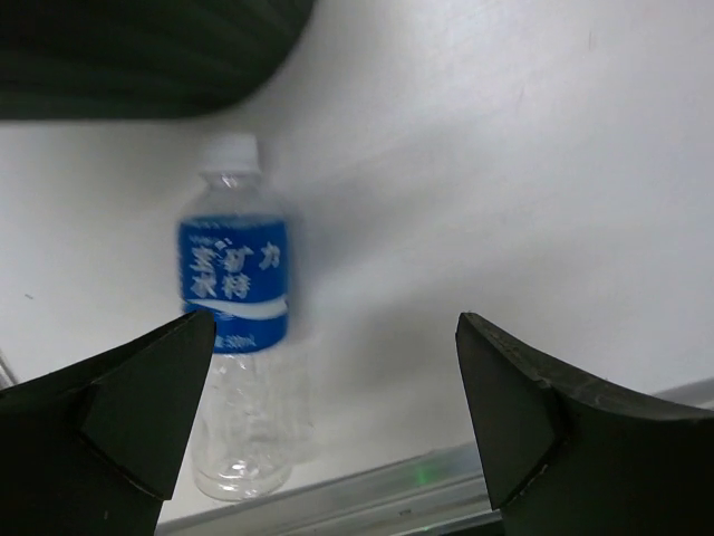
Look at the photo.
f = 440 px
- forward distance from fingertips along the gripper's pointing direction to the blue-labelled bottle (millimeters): 61
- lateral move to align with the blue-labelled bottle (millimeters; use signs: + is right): -52
